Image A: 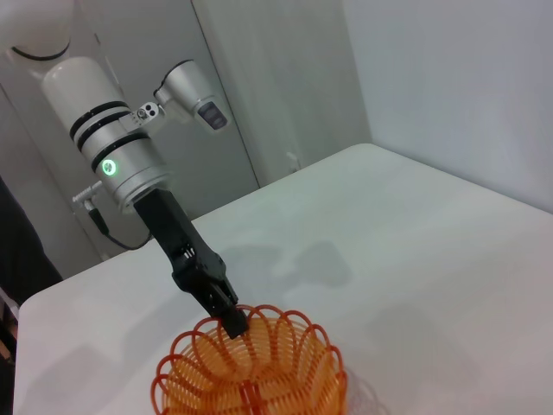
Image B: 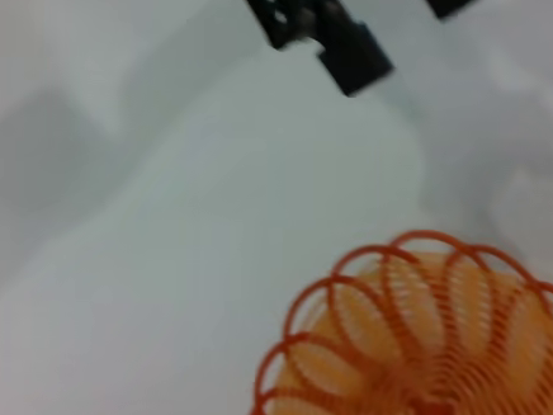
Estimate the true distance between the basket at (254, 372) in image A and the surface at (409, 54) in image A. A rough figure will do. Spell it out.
nineteen inches
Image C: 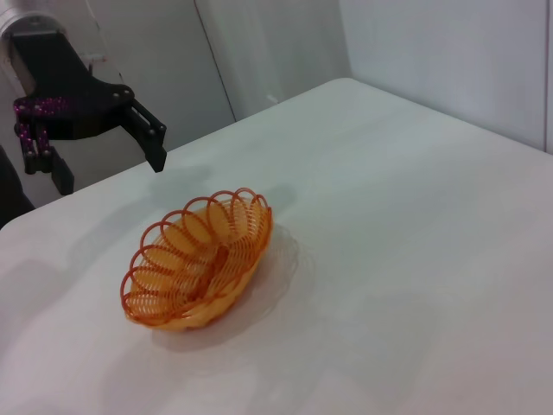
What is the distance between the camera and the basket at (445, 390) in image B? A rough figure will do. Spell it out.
twelve inches
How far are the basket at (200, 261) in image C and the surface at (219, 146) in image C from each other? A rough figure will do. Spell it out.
twelve inches
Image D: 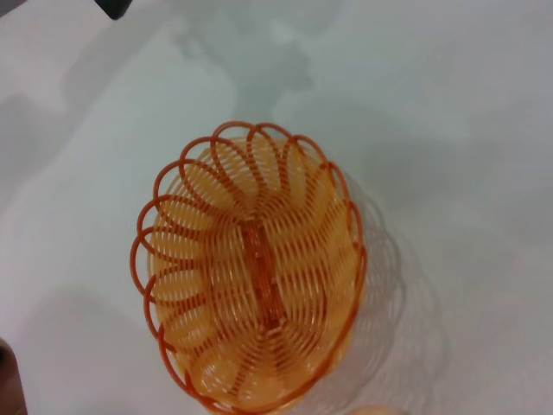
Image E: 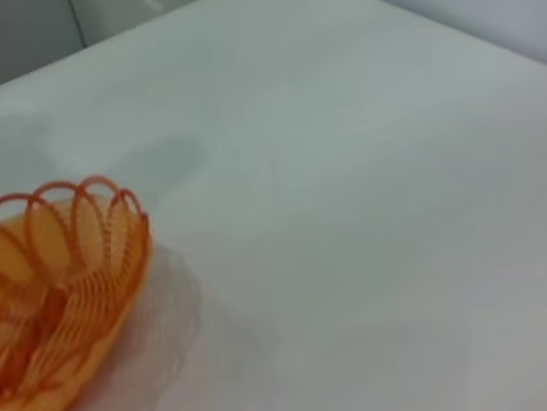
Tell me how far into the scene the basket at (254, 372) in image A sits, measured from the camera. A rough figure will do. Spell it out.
eighteen inches
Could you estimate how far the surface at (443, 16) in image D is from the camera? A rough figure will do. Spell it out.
seventeen inches
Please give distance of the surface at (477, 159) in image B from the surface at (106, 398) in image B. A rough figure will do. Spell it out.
nine inches
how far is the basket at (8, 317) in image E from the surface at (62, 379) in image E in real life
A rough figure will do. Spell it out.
four inches
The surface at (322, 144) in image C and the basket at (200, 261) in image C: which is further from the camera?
the surface at (322, 144) in image C
